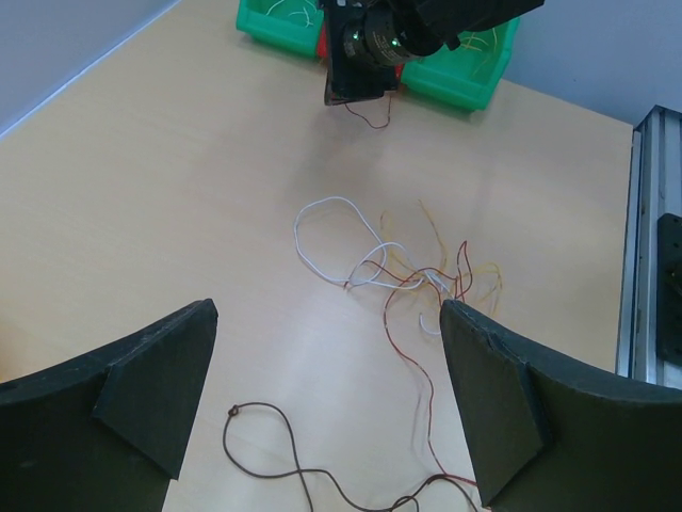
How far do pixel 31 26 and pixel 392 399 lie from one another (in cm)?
56.6

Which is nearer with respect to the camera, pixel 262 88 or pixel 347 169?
pixel 347 169

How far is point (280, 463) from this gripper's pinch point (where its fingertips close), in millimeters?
234

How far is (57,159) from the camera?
46.0cm

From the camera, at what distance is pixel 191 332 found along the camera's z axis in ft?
0.415

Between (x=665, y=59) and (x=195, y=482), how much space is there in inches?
29.63

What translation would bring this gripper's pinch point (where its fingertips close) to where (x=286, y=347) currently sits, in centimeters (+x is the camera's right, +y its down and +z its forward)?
(-4.7, 6.1, 22.9)

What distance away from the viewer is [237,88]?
0.549 m

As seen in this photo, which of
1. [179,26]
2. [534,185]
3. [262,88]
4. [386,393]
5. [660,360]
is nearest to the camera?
[386,393]

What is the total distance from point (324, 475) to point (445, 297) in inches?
7.92

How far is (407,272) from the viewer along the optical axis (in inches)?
16.98

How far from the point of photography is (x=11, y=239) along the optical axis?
15.95 inches

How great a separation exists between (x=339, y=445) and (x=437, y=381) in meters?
0.104

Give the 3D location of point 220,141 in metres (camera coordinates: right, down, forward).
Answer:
(-0.149, -0.144, 0.498)

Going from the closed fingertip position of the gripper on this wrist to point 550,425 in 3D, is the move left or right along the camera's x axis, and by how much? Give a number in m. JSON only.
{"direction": "right", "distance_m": 0.042}

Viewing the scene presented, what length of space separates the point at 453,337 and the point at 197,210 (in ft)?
1.224

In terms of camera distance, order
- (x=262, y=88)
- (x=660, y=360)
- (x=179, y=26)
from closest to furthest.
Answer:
1. (x=660, y=360)
2. (x=262, y=88)
3. (x=179, y=26)

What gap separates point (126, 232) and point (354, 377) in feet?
0.891

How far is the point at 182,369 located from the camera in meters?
0.120

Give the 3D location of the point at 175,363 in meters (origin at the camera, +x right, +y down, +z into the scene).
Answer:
(-0.047, 0.028, 0.115)

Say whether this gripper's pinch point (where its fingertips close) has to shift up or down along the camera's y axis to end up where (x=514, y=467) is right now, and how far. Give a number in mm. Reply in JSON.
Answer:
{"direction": "down", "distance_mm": 27}

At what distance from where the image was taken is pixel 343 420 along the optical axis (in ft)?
1.150

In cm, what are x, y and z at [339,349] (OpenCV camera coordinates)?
(-0.4, 8.0, 38.2)

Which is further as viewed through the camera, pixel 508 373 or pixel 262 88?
pixel 262 88

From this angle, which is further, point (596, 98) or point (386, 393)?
point (596, 98)

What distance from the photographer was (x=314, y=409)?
1.159ft

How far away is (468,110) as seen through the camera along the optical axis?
0.574 meters
